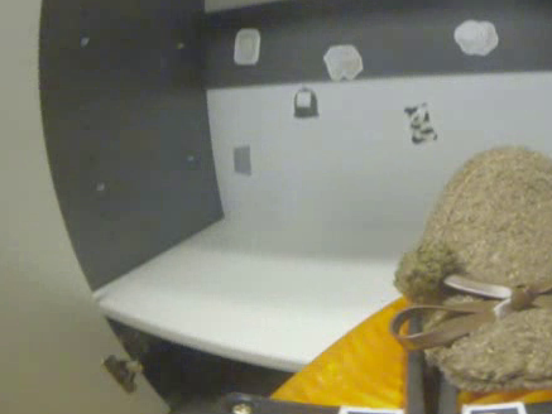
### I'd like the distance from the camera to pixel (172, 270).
Roughly 43.6 cm.

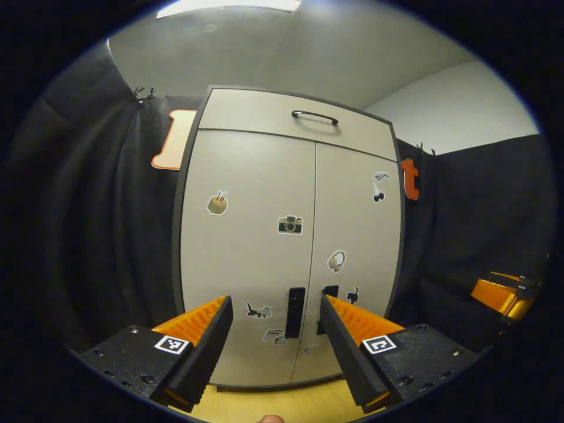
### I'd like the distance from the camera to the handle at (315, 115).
Roughly 38.2 cm.

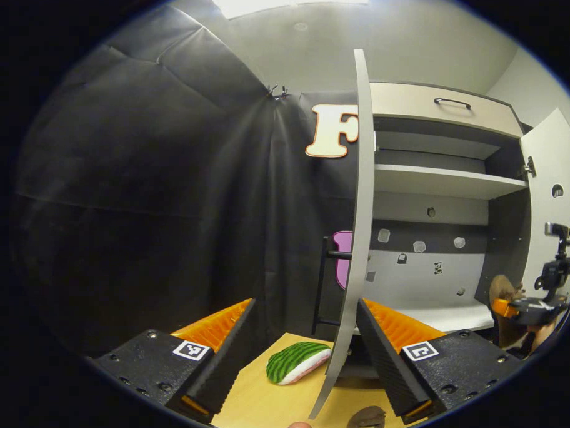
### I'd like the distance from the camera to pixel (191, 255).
Roughly 47.3 cm.

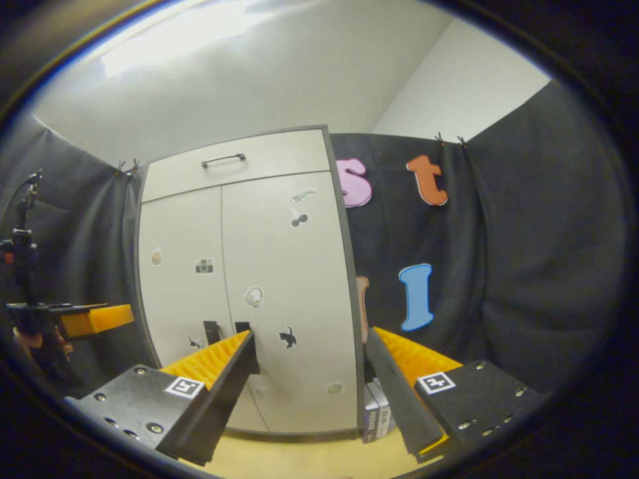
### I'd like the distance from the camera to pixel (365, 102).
Roughly 208.3 cm.

